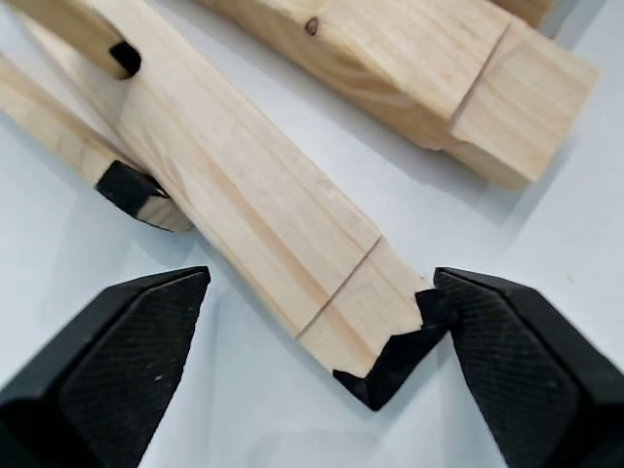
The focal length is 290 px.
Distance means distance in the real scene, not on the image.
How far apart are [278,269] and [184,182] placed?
42 millimetres

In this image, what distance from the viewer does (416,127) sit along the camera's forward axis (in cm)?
9.6

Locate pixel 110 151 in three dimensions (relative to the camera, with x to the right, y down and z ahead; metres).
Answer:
(-0.071, -0.036, 0.101)

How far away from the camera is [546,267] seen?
97 mm

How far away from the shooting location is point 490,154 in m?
0.09

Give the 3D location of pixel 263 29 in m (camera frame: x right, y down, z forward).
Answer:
(-0.020, -0.082, 0.107)

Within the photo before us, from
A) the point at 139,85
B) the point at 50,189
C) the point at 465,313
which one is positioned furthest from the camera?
the point at 50,189

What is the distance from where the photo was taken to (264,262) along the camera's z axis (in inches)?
3.62

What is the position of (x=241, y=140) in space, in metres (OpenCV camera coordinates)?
(-0.025, -0.037, 0.095)

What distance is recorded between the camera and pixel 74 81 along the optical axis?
10.8cm

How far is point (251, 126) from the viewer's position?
9.5 cm

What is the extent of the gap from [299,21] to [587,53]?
0.325 ft

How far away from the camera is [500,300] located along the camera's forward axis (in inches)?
2.65

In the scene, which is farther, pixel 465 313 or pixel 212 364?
pixel 212 364

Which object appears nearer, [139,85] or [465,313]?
[465,313]

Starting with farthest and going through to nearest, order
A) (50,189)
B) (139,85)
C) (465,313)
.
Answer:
(50,189) → (139,85) → (465,313)

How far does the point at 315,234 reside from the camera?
9.1cm

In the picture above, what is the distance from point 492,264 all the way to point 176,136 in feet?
0.37

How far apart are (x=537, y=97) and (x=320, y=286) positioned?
0.09 metres

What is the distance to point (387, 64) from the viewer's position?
86 millimetres

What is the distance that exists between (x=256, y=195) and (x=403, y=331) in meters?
0.06

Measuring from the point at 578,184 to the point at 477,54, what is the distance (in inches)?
2.16

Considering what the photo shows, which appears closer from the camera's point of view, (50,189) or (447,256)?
(447,256)
